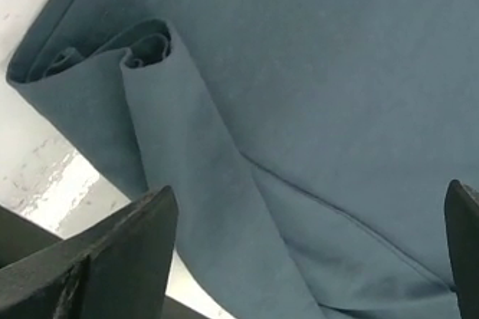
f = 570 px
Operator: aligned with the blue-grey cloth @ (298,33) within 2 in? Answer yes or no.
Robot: no
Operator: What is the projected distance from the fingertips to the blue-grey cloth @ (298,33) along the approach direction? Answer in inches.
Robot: It's 6.9 in.
